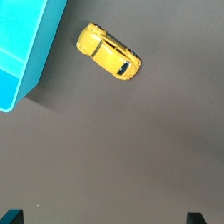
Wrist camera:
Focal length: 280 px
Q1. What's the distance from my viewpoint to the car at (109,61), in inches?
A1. I'd estimate 16.4 in.

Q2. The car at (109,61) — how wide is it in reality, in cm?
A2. Just about 5.0 cm.

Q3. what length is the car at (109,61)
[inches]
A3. Maybe 4.1 in.

